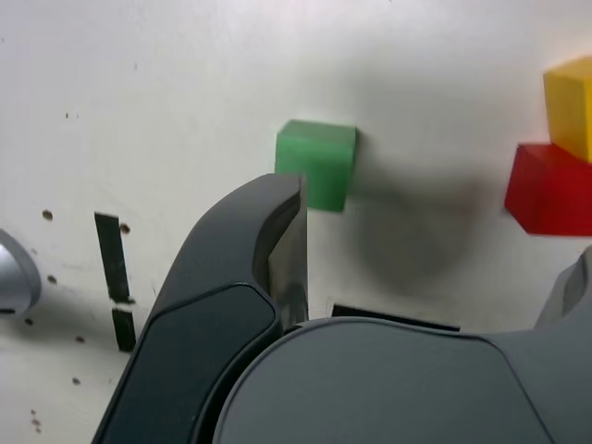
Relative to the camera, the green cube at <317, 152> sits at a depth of 18cm.
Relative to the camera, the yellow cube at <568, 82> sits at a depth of 17cm.
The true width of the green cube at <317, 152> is 4cm.
